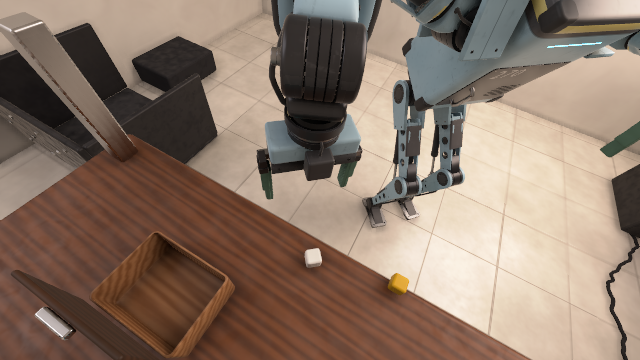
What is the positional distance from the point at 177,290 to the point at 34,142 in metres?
1.891

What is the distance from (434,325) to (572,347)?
1.325 meters

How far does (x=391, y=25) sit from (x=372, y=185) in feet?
5.274

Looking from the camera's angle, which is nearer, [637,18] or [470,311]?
[637,18]

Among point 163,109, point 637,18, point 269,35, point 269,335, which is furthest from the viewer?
point 269,35

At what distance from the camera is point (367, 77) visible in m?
2.348

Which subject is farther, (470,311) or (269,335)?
(470,311)

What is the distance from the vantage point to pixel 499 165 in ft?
6.173

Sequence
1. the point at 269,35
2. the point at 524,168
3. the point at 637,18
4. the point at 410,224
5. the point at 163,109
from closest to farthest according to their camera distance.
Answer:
the point at 637,18 < the point at 163,109 < the point at 410,224 < the point at 524,168 < the point at 269,35

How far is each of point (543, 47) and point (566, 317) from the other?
146.9cm

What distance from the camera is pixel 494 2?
467 millimetres

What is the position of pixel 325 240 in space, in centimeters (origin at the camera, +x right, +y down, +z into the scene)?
(3.1, 33.6, 142.1)

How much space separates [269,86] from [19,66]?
142.1 cm

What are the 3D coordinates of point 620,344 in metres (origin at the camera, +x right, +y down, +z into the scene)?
(1.488, 0.815, 1.268)

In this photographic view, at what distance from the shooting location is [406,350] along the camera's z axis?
0.492m

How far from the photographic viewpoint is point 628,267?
151.3 cm

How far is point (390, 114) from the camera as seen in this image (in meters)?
2.085

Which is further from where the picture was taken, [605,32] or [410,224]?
[410,224]

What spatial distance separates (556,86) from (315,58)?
8.954 ft

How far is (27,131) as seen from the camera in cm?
133.5

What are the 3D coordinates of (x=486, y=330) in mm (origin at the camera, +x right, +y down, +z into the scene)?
(809, 731, 1244)

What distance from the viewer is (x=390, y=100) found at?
86.20 inches

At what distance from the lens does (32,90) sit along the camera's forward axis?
4.775ft
